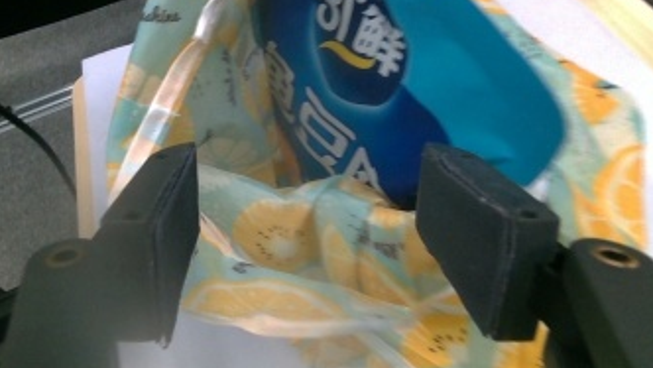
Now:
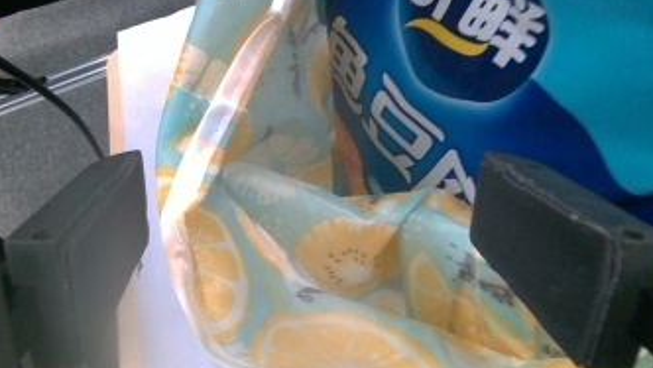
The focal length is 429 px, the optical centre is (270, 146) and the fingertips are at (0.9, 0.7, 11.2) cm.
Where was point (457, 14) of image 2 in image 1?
[351, 37]
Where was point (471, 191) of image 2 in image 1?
[374, 180]
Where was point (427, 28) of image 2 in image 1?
[334, 48]
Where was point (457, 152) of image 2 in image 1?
[365, 149]
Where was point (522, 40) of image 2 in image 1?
[394, 55]
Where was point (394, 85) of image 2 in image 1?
[315, 96]
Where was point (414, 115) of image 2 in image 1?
[331, 120]
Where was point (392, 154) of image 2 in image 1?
[319, 155]
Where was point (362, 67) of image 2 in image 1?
[291, 83]
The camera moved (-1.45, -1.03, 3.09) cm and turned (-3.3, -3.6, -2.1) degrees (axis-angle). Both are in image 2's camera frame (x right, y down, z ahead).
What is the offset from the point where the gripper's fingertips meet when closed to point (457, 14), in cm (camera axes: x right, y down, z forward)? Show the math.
Match in image 1: (351, 37)
Lens distortion: small
Without the rotation = (351, 37) rotated by (3.3, 3.6, 2.1) degrees = (385, 12)
Disparity in x = 385 - 457 = -72 px
Pixels from centre = 385 - 270 = 115 px
Depth = (focal length * move right - pixels from centre * move ahead) / disparity = (429 * (-1.45) - 115 * 3.09) / (-72) = (-622.05 - 355.35) / (-72) = -977.4 / (-72) = 13.6 cm
Right of the camera = (x - centre x) * depth / focal length = (457 - 270) * 13.6 / 429 = 5.9 cm
Down from the camera = (y - centre y) * depth / focal length = (14 - 146) * 13.6 / 429 = -4.2 cm
From the fingertips = (right, down, depth) - fingertips = (5.9, -4.2, 13.6) - (0.9, 0.7, 11.2) = (5.0, -4.9, 2.4) cm
Between the fingers? no
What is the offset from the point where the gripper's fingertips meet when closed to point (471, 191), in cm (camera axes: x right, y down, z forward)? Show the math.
Match in image 1: (374, 180)
Lens distortion: small
Without the rotation = (374, 180) rotated by (3.3, 3.6, 2.1) degrees = (402, 160)
Disparity in x = 402 - 471 = -69 px
Pixels from centre = 402 - 270 = 132 px
Depth = (focal length * move right - pixels from centre * move ahead) / disparity = (429 * (-1.45) - 132 * 3.09) / (-69) = (-622.05 - 407.88) / (-69) = -1029.93 / (-69) = 14.9 cm
Right of the camera = (x - centre x) * depth / focal length = (471 - 270) * 14.9 / 429 = 7.0 cm
Down from the camera = (y - centre y) * depth / focal length = (191 - 146) * 14.9 / 429 = 1.6 cm
From the fingertips = (right, down, depth) - fingertips = (7.0, 1.6, 14.9) - (0.9, 0.7, 11.2) = (6.1, 0.9, 3.7) cm
Between the fingers? no
